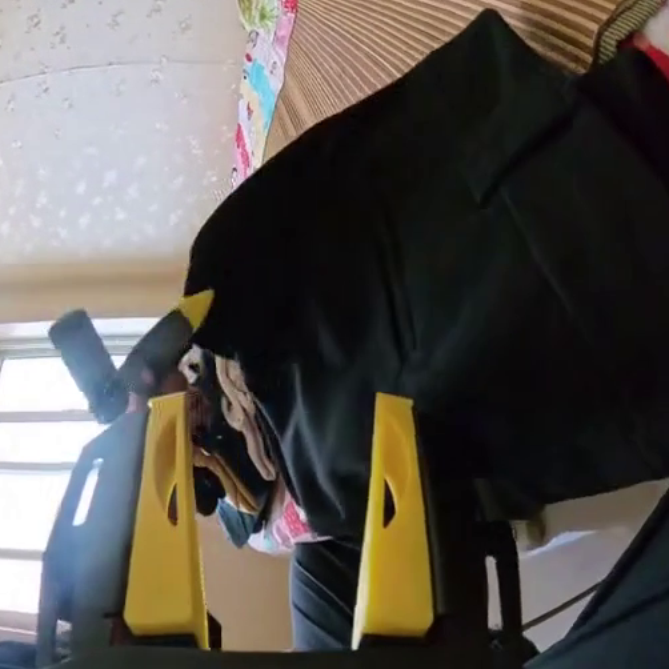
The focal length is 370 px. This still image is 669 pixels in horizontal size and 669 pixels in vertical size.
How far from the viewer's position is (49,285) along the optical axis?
71.59 inches

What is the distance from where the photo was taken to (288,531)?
61.4 cm

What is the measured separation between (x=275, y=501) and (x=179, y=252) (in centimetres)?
164.3

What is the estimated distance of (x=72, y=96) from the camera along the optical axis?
1141 millimetres

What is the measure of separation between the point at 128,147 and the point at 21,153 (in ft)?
1.696

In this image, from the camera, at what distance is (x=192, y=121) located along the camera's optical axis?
4.616 ft

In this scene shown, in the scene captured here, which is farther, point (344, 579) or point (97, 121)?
point (97, 121)

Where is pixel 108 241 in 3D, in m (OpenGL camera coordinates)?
(-1.184, 0.547, -1.766)

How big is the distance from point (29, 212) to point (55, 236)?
19.9 centimetres

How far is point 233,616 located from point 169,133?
211.3cm

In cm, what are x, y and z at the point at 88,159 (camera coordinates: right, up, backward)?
(-106.0, 85.3, -138.7)

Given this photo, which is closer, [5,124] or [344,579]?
[344,579]

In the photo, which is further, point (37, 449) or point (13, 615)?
point (37, 449)

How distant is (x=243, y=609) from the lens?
1272 millimetres

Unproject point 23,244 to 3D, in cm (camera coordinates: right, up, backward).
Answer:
(-165.7, 58.3, -158.3)

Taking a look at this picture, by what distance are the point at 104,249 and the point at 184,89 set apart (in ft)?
3.239

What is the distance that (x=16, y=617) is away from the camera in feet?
3.096

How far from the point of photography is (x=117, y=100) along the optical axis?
1231 mm

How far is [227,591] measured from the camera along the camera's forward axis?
1303 mm

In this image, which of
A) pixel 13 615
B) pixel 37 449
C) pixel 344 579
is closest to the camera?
pixel 344 579

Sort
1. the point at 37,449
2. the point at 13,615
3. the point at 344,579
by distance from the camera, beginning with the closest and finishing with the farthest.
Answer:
the point at 344,579 < the point at 13,615 < the point at 37,449

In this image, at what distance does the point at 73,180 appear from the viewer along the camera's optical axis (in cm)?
143.4

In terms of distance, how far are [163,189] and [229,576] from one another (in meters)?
1.820
